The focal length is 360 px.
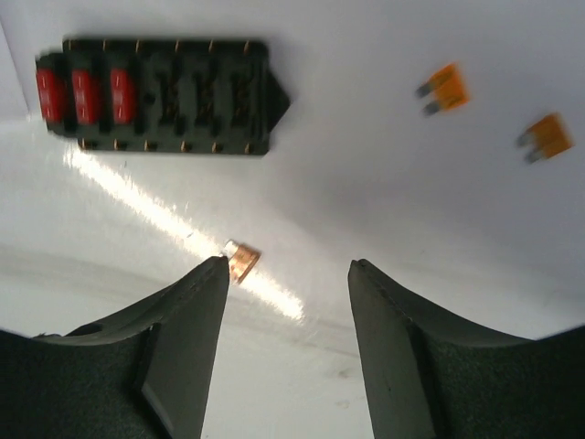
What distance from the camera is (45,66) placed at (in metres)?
0.142

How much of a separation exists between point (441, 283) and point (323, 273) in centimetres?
6.6

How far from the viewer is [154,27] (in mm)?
166

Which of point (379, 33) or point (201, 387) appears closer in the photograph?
point (201, 387)

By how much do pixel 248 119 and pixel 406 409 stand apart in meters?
0.119

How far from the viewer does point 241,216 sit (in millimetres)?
192

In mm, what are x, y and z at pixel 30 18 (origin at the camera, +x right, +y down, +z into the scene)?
(-124, -95, 167)

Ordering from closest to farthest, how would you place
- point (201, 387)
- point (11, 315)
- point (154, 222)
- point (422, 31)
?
point (201, 387)
point (422, 31)
point (154, 222)
point (11, 315)

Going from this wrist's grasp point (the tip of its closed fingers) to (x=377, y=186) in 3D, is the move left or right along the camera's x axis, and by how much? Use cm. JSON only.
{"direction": "right", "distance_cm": 4.8}

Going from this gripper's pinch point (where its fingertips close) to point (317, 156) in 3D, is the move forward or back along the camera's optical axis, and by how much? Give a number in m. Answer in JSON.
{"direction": "forward", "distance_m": 0.032}

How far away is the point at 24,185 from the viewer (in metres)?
0.192

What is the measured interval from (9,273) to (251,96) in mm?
182

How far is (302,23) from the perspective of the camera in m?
0.162

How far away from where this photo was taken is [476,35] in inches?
6.30

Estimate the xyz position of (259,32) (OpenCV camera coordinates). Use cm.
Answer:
(-1.7, -8.7, 16.4)

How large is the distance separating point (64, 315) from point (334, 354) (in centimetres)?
16.6

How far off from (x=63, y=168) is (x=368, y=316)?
17.4 cm

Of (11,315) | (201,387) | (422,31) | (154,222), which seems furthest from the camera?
(11,315)

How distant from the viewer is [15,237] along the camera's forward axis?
20.2cm

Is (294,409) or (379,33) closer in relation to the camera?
(379,33)

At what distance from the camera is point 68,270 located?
8.15 inches

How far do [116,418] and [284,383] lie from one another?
0.585 feet

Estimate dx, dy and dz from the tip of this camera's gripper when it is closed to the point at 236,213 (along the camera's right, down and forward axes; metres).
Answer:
(-0.026, -0.022, 0.043)

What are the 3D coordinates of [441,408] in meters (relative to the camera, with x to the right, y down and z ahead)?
(0.026, 0.034, 0.064)

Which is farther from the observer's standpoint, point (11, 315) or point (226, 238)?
point (11, 315)

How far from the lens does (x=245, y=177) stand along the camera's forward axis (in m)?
0.185

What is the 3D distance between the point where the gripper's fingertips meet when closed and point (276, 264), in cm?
5.1
